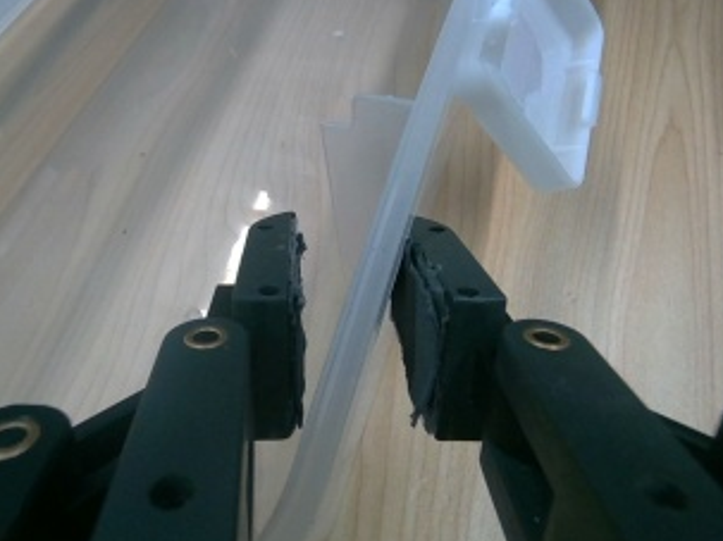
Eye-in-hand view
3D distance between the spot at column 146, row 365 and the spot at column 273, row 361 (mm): 115
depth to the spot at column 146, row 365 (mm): 177
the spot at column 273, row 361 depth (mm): 82
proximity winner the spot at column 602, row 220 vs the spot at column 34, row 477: spot at column 34, row 477
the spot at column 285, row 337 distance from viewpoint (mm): 81
